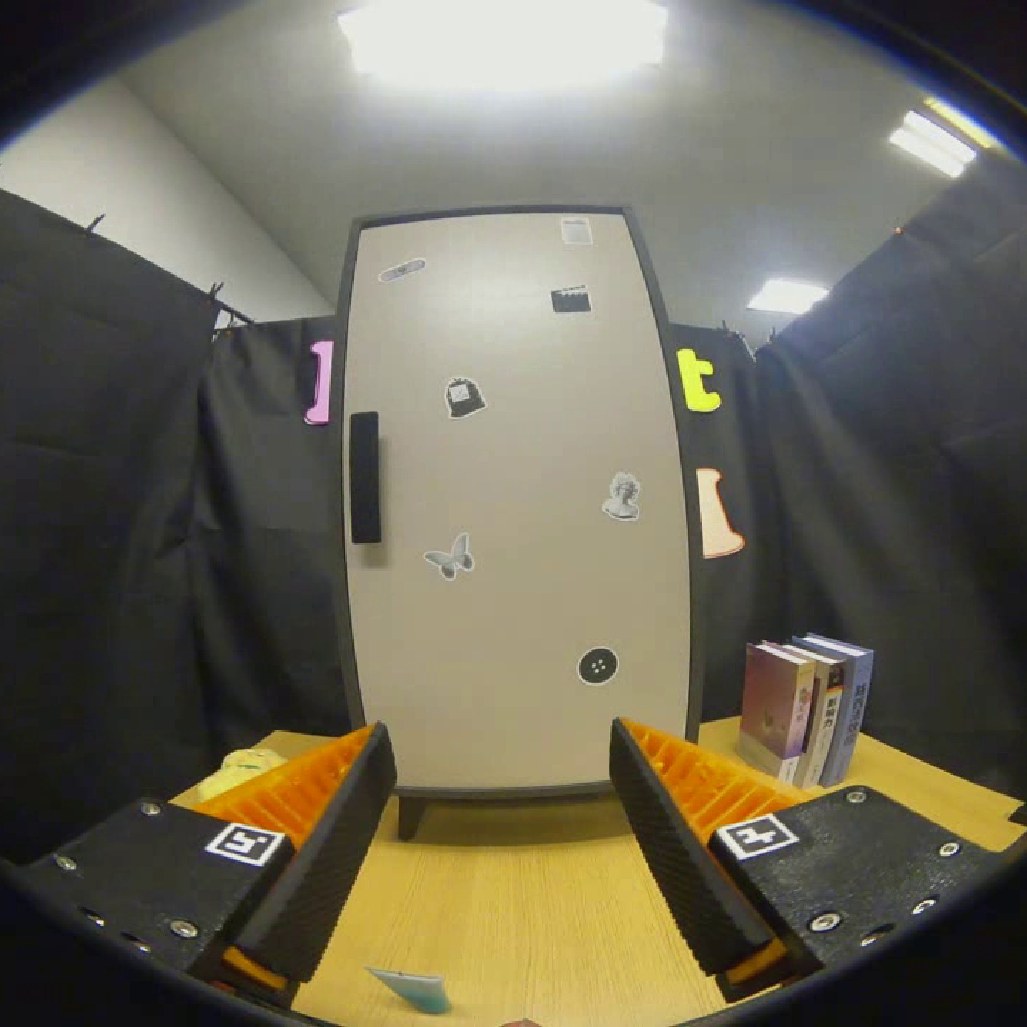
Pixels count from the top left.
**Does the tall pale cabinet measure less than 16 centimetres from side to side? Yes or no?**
No

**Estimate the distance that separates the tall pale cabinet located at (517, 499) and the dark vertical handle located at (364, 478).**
~14.7 centimetres

